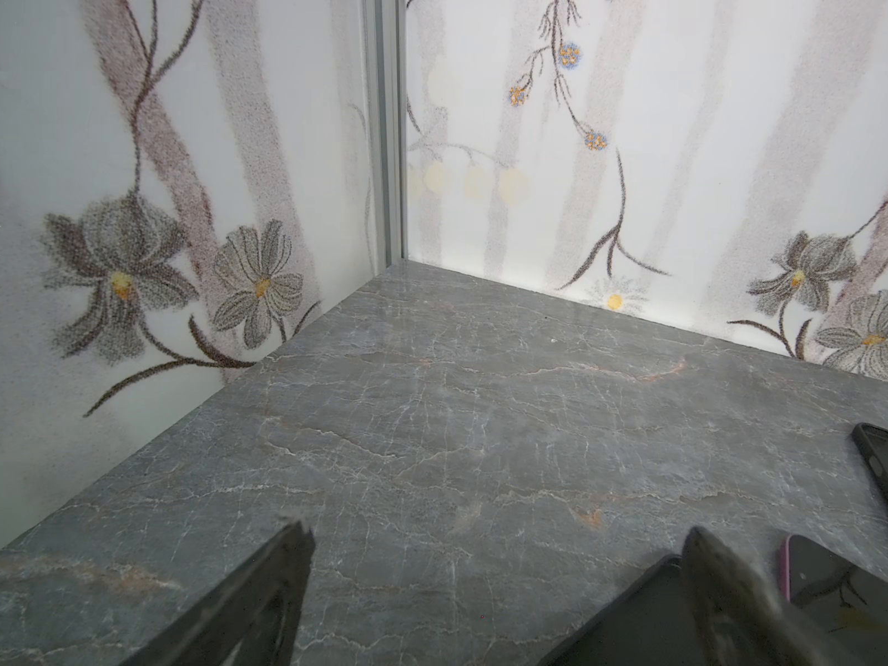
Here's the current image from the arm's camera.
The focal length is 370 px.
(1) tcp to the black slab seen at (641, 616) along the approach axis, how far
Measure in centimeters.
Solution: 4.4 centimeters.
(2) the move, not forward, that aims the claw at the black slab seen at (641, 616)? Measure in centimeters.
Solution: Right by 7.5 centimeters / down by 11.7 centimeters.
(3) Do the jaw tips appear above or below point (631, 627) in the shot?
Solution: Above.
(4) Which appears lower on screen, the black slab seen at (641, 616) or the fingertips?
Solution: The black slab seen at (641, 616).
